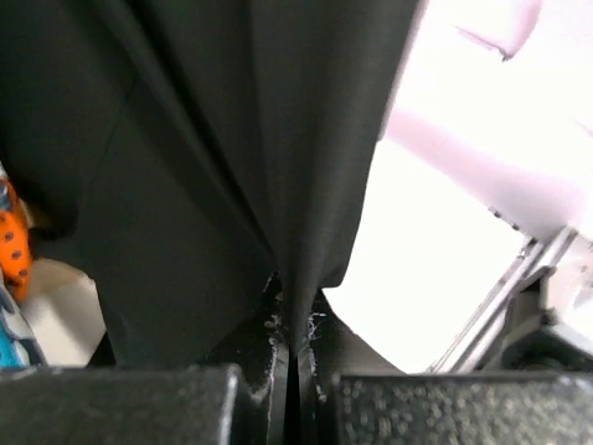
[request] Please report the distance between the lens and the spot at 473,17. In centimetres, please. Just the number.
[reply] 61.7
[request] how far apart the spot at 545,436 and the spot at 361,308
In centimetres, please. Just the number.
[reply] 48.3
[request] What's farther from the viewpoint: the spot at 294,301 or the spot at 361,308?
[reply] spot at 361,308
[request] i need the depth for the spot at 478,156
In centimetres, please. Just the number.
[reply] 69.1
